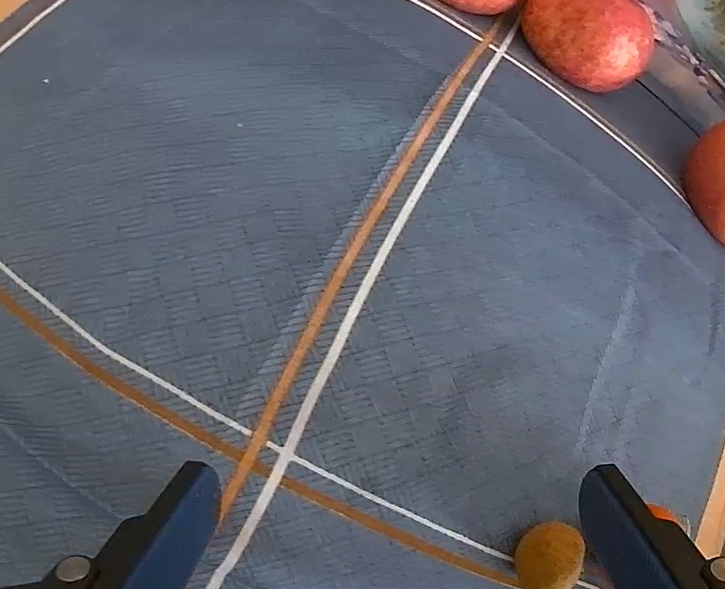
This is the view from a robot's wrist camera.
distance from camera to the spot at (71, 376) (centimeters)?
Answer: Roughly 12.6 cm.
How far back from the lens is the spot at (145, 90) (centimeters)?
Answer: Roughly 16.3 cm.
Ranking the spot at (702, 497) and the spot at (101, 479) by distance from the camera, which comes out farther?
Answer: The spot at (702, 497).
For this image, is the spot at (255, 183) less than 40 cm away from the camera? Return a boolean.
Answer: True
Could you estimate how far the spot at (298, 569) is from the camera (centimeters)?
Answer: Roughly 12.5 cm.
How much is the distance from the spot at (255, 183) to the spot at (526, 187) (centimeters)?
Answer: Roughly 11.0 cm.
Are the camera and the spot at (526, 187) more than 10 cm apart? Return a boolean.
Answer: True
